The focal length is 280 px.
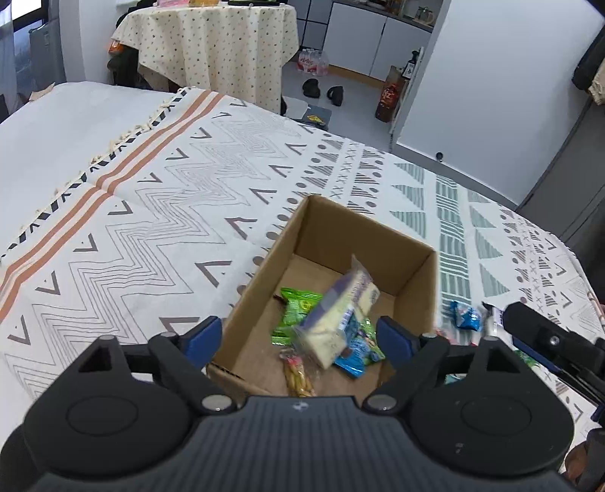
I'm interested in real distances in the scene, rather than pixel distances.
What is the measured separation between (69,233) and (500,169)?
72.76 inches

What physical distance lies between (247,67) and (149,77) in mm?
608

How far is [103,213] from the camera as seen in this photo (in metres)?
0.36

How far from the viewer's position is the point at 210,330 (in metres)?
0.12

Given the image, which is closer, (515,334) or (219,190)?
(515,334)

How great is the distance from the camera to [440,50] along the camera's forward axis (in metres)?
0.96

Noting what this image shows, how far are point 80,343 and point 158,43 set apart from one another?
76.0cm

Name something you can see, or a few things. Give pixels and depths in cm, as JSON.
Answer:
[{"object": "patterned bedspread", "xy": [170, 212], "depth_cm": 37.8}, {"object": "open cardboard box", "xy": [340, 234], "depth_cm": 31.0}, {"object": "cloth-covered table", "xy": [215, 49], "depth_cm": 59.6}, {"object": "blue packet", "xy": [355, 354], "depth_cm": 26.2}, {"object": "purple label", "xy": [335, 301], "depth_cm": 27.3}, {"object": "green packet", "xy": [298, 308], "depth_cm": 27.3}]

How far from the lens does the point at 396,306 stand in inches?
12.58

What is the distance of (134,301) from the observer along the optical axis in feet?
0.92

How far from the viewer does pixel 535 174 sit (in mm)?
1177

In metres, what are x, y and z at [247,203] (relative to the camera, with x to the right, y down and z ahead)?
(-0.078, -0.073, 0.415)

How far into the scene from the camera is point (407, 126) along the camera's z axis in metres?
1.35

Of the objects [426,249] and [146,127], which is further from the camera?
[146,127]

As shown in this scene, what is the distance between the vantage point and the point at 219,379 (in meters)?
0.17

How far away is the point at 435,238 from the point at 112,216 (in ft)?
1.71

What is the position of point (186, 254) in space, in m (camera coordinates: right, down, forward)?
(-0.142, 0.003, 0.335)

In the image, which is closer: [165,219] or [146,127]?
[165,219]
